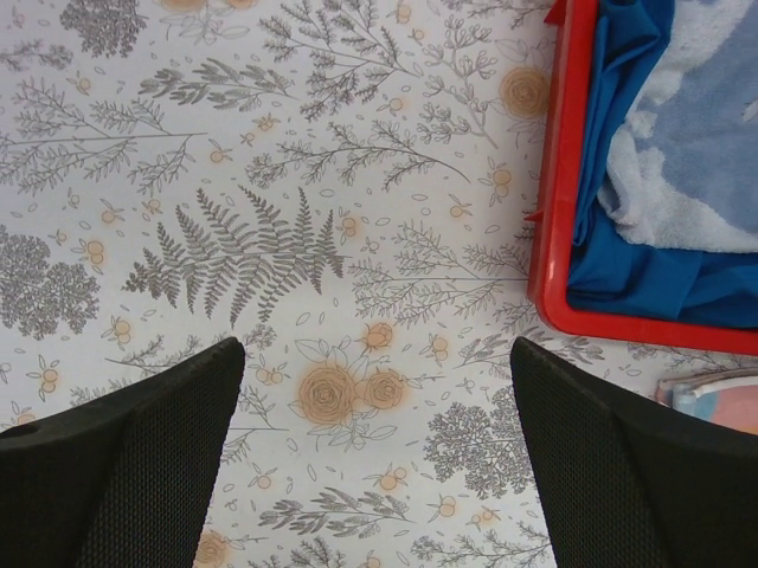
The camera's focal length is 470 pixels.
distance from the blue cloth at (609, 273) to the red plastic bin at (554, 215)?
6.1 centimeters
